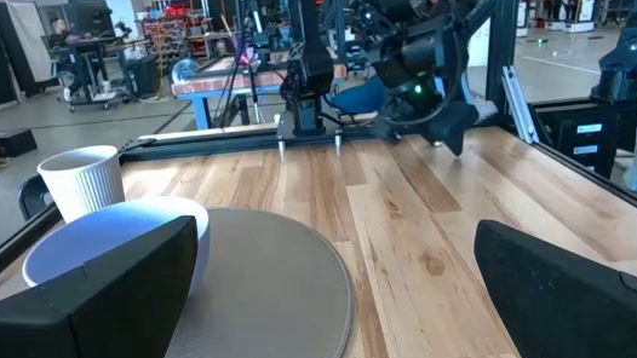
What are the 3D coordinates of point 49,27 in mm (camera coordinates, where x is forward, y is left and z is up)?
(4189, 2974, 1678)

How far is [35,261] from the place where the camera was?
31.2 centimetres

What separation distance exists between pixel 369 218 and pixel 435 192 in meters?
0.113

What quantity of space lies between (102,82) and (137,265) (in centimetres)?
520.6

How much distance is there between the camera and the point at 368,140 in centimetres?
77.3

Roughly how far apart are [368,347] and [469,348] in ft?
0.242

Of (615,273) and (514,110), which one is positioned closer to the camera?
(615,273)

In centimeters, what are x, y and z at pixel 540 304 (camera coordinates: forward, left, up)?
(8.4, -4.7, -2.7)

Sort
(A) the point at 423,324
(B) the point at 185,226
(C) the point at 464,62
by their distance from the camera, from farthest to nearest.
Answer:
(C) the point at 464,62
(A) the point at 423,324
(B) the point at 185,226

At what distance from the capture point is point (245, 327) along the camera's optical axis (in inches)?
13.00

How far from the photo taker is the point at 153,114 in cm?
405.9

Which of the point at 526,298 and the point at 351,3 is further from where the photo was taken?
the point at 351,3

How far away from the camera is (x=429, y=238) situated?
17.15 inches

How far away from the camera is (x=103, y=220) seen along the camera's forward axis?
38.3 cm

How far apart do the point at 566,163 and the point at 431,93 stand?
0.236m

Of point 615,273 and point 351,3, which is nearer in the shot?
point 615,273

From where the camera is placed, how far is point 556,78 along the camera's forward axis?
326.6 cm

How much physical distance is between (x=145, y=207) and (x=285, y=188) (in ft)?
0.769

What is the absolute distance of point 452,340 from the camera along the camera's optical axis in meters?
0.302

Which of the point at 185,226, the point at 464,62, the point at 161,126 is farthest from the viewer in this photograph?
the point at 161,126

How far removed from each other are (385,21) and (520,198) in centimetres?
29.1

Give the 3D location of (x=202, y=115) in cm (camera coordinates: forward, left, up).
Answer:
(186.0, 55.4, 30.5)

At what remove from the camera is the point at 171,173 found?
0.705 metres
